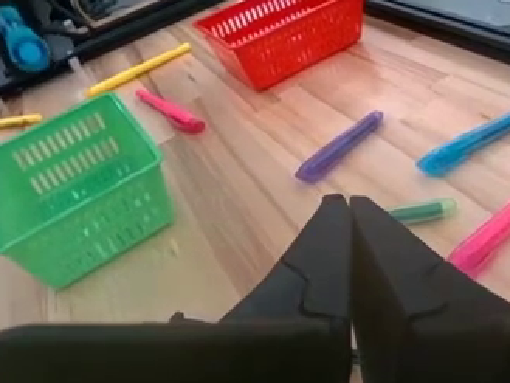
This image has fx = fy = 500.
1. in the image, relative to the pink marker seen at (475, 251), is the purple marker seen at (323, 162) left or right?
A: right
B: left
B
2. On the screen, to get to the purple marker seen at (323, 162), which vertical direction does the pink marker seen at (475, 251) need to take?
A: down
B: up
B
